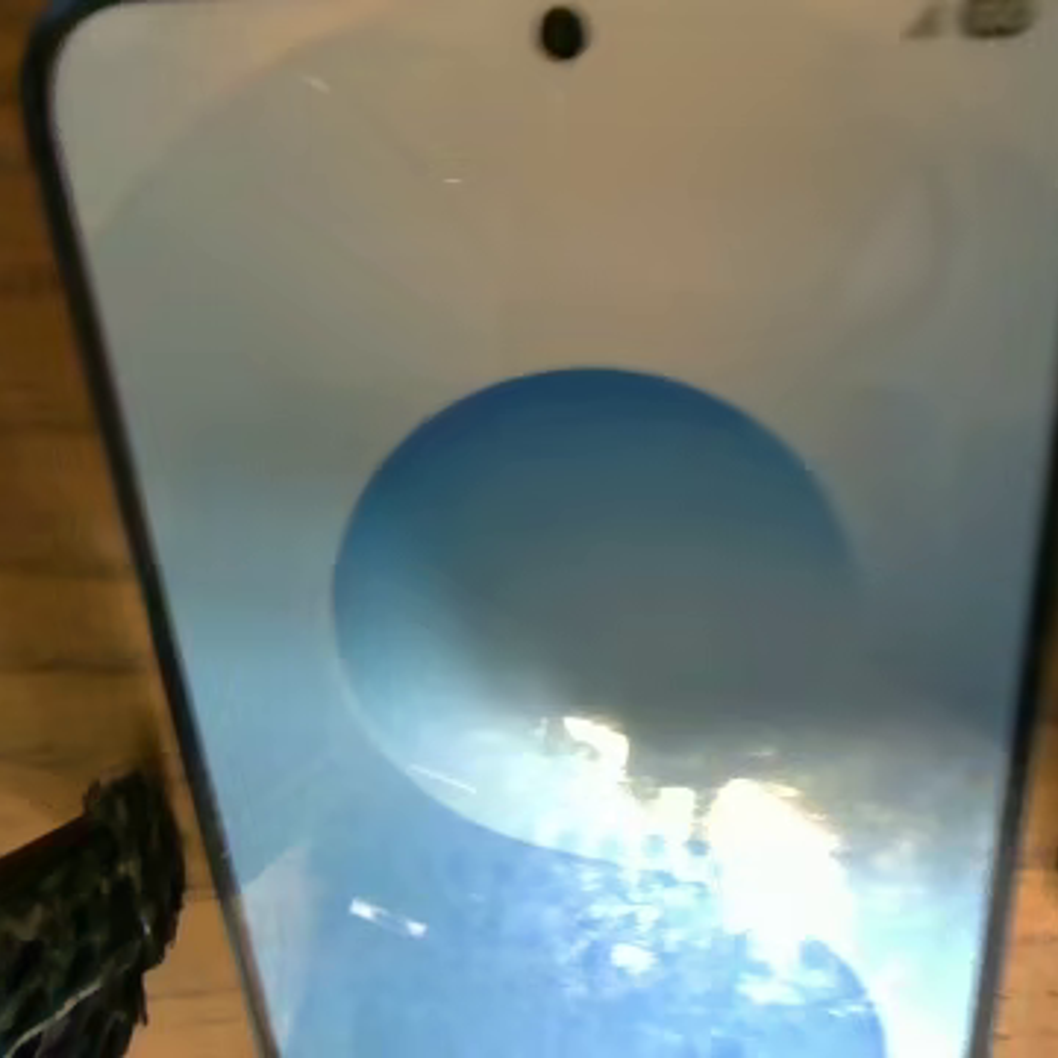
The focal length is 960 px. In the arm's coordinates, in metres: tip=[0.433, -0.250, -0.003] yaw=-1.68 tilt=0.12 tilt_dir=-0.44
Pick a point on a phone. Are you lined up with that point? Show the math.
Phone: at (580, 292)
Where the gripper would land: (613, 857)
Gap right in the image ≈ -0.003 m
Gap up in the image ≈ 0.056 m
Image right, in the arm's axes = (cos(yaw), sin(yaw)) = (cos(-1.68), sin(-1.68)) = (-0.109, -0.994)
Image up, in the arm's axes = (-sin(yaw), cos(yaw)) = (0.994, -0.109)
Move = gap right × image right + gap up × image up = -0.003 × (-0.109, -0.994) + 0.056 × (0.994, -0.109) = (0.056, -0.003) m
Target = tip + move = (0.433, -0.250) + (0.056, -0.003) = (0.489, -0.253) m
Distance to move = √(0.056² + (-0.003)²) = 0.056 m
Lined up (within 0.02 m)? 0.056 ≥ 0.02, so no
